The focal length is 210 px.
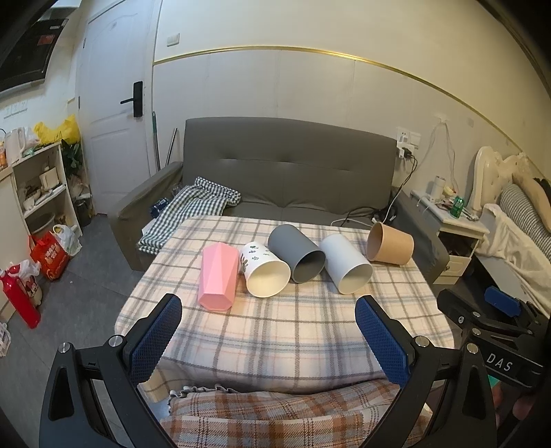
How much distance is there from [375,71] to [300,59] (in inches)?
16.27

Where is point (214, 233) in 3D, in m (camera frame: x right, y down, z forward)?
(-0.126, -0.008, 0.485)

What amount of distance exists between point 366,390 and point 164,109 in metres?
1.501

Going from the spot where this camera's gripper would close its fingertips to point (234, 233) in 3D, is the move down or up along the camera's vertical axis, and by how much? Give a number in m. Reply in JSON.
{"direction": "up", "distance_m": 0.041}

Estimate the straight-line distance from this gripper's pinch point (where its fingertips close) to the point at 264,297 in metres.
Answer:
0.214

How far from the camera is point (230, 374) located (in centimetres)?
22.2

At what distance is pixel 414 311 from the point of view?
30.6cm

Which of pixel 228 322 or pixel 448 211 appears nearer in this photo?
pixel 228 322

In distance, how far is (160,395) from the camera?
21.4cm

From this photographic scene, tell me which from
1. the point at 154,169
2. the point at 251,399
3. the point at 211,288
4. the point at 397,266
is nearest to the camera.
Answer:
the point at 251,399

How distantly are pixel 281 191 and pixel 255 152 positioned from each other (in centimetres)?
24.4

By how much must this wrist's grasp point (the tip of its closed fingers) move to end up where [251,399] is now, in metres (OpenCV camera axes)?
(-0.019, 0.156, 0.064)

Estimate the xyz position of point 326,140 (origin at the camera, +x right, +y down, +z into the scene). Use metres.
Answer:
(0.288, -0.477, 0.941)

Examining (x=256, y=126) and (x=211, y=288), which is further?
(x=256, y=126)

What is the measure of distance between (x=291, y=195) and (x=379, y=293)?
79.5cm

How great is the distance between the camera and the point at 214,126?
982mm

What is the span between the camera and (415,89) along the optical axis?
2.504 ft

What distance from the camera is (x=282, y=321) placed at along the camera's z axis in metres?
0.298

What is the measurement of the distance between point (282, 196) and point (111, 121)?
139.1 cm

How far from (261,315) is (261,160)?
2.876 feet

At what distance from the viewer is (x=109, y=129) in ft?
3.608

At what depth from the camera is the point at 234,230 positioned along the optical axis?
0.498m

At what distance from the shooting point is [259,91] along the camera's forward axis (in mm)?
940

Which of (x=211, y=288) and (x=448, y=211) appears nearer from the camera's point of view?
(x=211, y=288)

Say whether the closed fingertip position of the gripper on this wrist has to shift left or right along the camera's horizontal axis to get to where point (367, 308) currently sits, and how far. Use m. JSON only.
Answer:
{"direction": "right", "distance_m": 0.050}

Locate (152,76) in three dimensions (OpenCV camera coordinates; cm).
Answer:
(-72.9, -101.0, 89.5)

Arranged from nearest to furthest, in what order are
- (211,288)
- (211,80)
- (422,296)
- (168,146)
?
(211,288) < (422,296) < (211,80) < (168,146)
